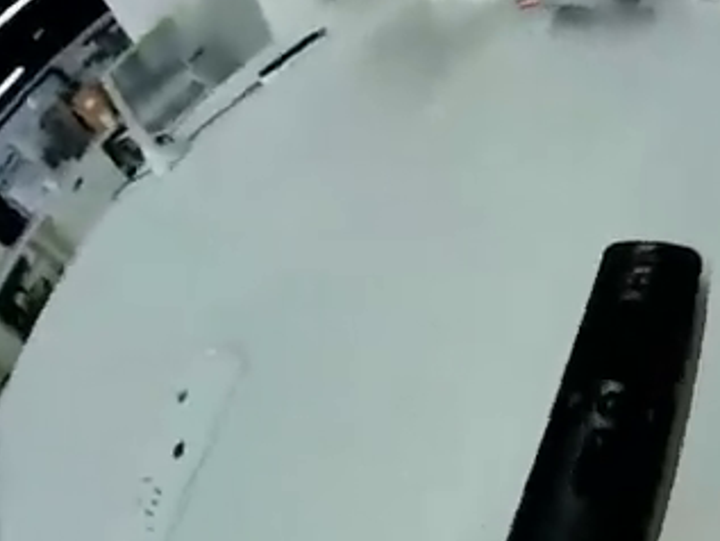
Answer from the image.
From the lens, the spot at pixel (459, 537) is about 5.3 inches away.
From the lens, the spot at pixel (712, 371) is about 4.8 inches away.
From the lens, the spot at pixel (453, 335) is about 7.4 inches away.
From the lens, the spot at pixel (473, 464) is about 5.8 inches away.
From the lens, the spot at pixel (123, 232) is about 22.1 inches away.
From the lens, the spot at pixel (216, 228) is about 15.1 inches away.
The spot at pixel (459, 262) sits 8.4 inches from the camera.
